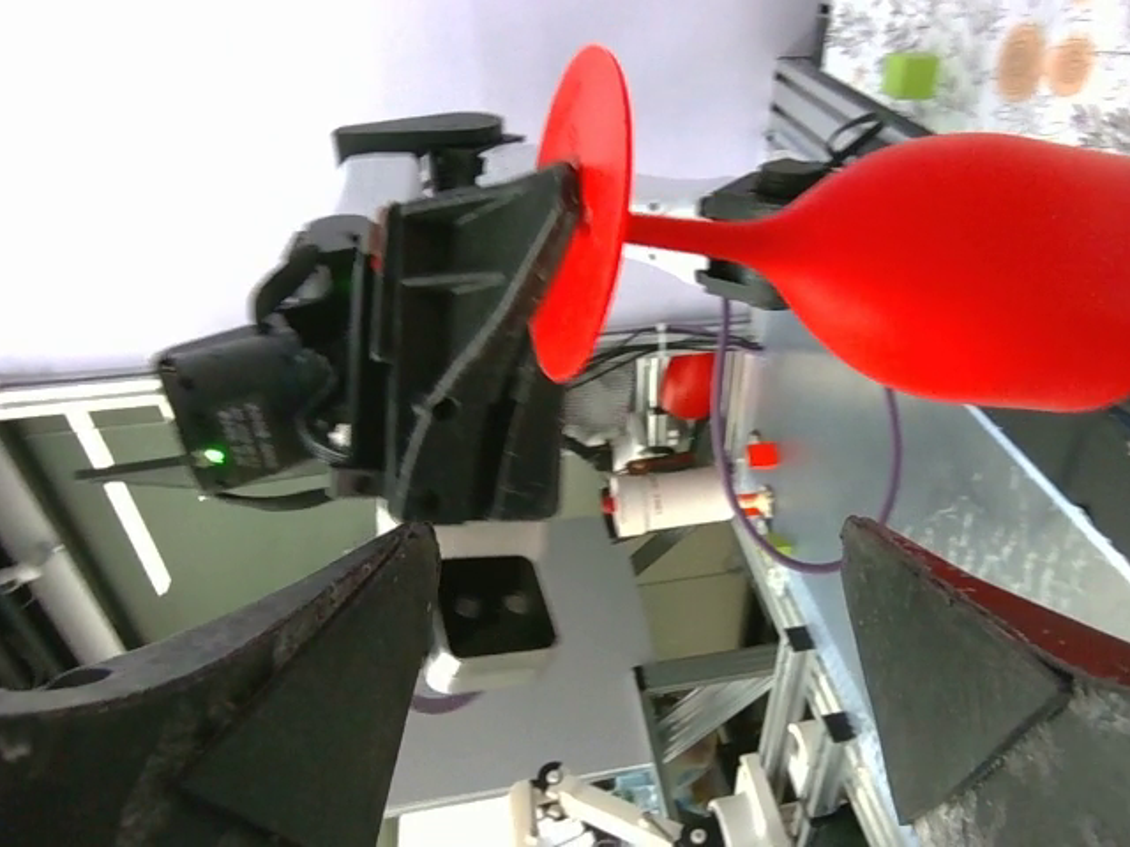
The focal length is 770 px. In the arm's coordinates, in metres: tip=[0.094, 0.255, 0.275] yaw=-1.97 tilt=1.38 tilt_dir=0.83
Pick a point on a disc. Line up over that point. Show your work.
Disc: at (587, 136)
Where the gripper would land: right of the image
Error right in the image ≈ -0.069 m
Error up in the image ≈ 0.060 m
Image right, in the arm's axes = (cos(yaw), sin(yaw)) = (cos(-1.97), sin(-1.97)) = (-0.389, -0.921)
Image up, in the arm's axes = (-sin(yaw), cos(yaw)) = (0.921, -0.389)
Move = error right × image right + error up × image up = -0.069 × (-0.389, -0.921) + 0.060 × (0.921, -0.389) = (0.082, 0.040) m
Target = tip + move = (0.094, 0.255) + (0.082, 0.040) = (0.176, 0.295) m
Length of the move = √(0.082² + 0.040²) = 0.091 m
Lined up before the move (within 0.02 m)? 0.091 ≥ 0.02, so no
